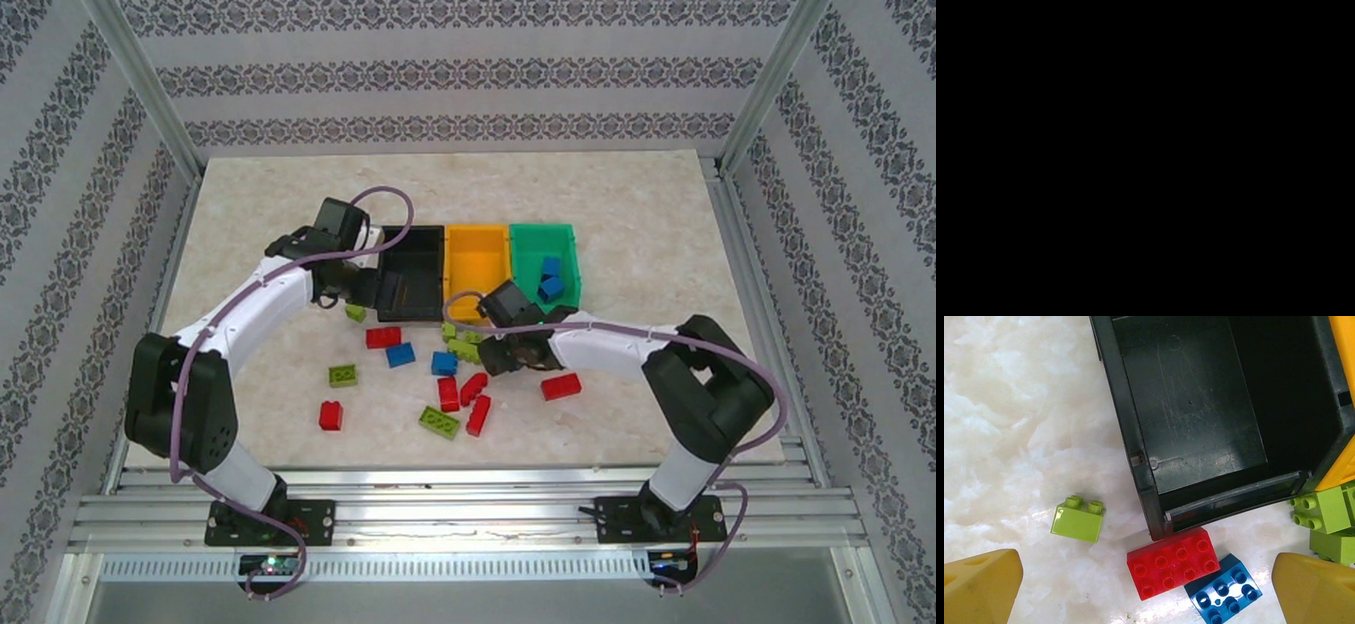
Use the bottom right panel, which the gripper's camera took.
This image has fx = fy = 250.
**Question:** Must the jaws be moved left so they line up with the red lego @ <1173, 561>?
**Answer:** No

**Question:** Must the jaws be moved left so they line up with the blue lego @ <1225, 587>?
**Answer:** No

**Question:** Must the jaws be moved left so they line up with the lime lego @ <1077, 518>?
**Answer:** Yes

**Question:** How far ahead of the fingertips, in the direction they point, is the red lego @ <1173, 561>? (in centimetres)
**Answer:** 6.8 cm

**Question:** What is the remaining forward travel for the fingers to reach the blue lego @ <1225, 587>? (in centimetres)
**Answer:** 6.2 cm

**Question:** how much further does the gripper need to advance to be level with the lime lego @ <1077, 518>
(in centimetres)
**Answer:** 6.8 cm

